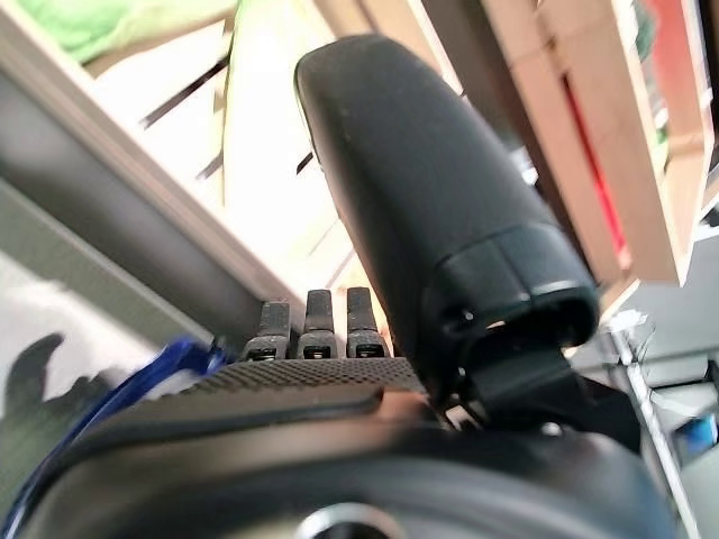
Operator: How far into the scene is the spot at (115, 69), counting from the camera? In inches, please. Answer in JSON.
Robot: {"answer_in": 12.9}
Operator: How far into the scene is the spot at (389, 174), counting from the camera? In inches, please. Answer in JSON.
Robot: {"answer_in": 2.5}
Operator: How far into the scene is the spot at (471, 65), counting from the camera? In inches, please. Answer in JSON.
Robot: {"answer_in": 17.8}
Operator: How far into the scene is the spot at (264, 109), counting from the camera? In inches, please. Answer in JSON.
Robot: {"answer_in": 16.5}
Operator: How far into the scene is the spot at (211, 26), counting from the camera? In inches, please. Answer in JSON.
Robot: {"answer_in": 14.8}
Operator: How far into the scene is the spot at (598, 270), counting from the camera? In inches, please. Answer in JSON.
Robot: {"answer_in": 23.5}
